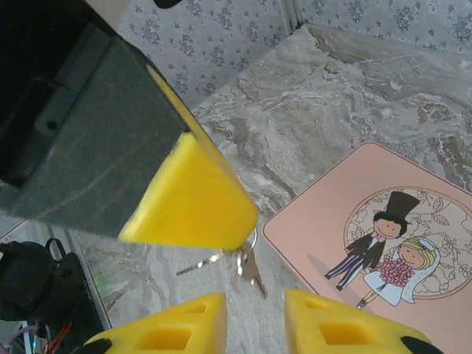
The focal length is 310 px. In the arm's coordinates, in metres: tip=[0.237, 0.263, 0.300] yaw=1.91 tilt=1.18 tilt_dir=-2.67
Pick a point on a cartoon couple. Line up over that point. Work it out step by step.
Cartoon couple: at (392, 279)
Going straight down, the gripper lands: below the picture
Error right in the picture: about 0.065 m
Error up in the picture: about 0.082 m
Picture right, in the arm's axes = (cos(yaw), sin(yaw)) = (cos(1.91), sin(1.91)) = (-0.333, 0.943)
Picture up, in the arm's axes = (-sin(yaw), cos(yaw)) = (-0.943, -0.333)
Move = error right * picture right + error up * picture up = 0.065 * (-0.333, 0.943) + 0.082 * (-0.943, -0.333) = (-0.099, 0.034) m
Goal = tip + move = (0.237, 0.263) + (-0.099, 0.034) = (0.138, 0.297) m
Length of the move = sqrt((-0.099)^2 + 0.034^2) = 0.105 m
Lined up before moving (within 0.02 m)? 0.105 >= 0.02, so no
